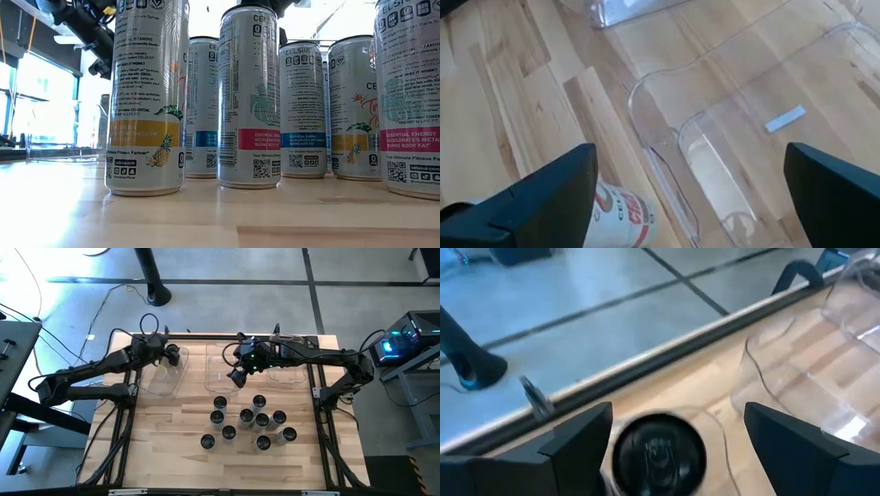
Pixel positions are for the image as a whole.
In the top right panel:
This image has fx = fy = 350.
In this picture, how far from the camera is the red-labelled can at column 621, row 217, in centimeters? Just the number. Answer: 26
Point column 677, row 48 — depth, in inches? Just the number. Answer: 16
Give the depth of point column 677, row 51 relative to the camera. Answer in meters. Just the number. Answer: 0.40
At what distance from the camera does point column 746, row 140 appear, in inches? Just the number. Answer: 14
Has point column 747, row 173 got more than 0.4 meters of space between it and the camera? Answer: No
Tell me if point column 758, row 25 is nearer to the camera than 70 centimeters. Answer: Yes
